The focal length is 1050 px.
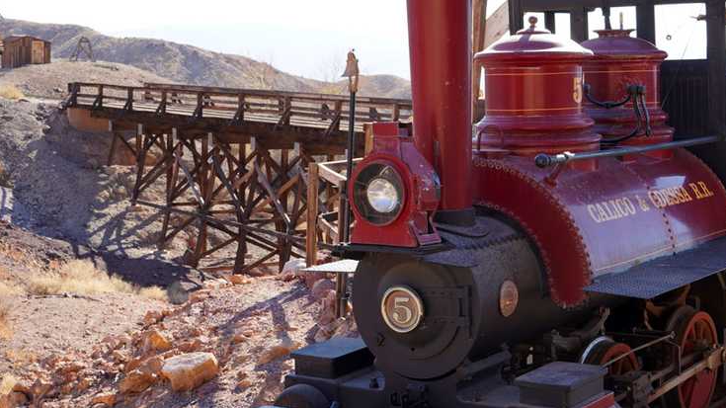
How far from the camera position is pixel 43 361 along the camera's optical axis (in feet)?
41.2

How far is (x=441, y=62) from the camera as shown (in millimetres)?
5095

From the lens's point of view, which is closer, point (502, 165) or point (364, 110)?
point (502, 165)

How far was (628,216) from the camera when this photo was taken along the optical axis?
5.89 metres

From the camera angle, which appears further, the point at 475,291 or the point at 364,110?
the point at 364,110

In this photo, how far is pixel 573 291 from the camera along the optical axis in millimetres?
5482

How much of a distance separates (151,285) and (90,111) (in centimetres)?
859

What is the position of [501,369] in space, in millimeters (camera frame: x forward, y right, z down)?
(5493, 727, 873)

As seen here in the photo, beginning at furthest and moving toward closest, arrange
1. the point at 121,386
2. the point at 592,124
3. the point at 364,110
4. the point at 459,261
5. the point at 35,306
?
the point at 364,110 → the point at 35,306 → the point at 121,386 → the point at 592,124 → the point at 459,261

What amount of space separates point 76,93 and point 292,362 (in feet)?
67.4

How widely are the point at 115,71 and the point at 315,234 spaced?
3685 centimetres

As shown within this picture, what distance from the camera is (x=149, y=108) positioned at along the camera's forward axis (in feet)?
85.0

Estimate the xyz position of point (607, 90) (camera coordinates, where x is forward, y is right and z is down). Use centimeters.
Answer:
(667, 157, -73)

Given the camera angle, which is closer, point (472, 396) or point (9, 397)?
point (472, 396)

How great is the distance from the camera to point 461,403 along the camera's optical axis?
5133 millimetres

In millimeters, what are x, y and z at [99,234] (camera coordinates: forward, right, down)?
(22808, -5548, 648)

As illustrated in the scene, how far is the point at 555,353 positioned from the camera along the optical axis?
572 cm

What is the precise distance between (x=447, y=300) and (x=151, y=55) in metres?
59.5

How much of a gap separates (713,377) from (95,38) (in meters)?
65.1

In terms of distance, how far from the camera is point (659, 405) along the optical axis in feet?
21.0

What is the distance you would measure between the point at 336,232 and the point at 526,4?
4.22 m

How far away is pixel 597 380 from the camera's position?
16.4 ft

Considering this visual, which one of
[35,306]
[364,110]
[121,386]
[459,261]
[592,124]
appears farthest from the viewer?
[364,110]
